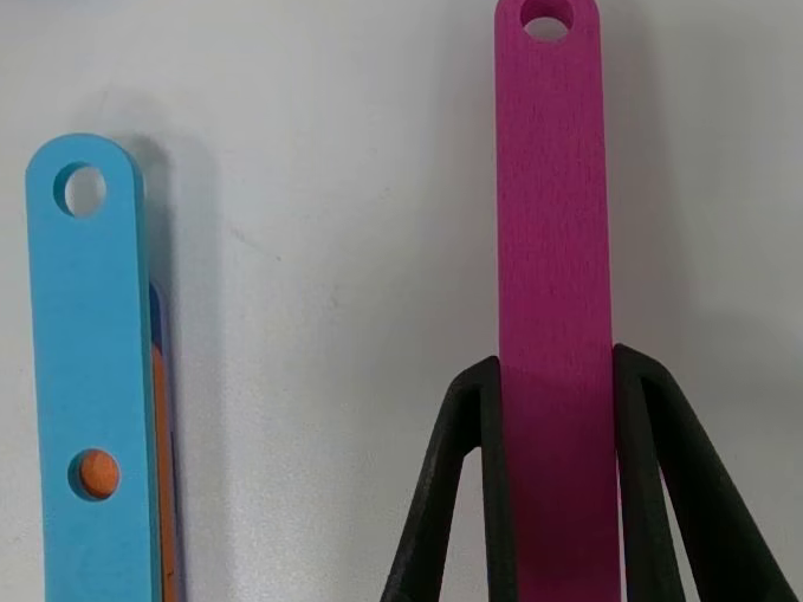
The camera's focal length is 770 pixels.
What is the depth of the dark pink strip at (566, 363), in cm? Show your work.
Actual span ≈ 1.8 cm
Endpoints: (499, 366), (611, 362)
Apparent span = sqrt((611 - 499)^2 + (366 - 362)^2) = 112 px
Depth = focal length * actual span / apparent span = 770 * 1.8 / 112 = 12.4 cm
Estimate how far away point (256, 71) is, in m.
0.14
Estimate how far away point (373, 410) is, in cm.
14.3
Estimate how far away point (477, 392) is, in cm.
12.4
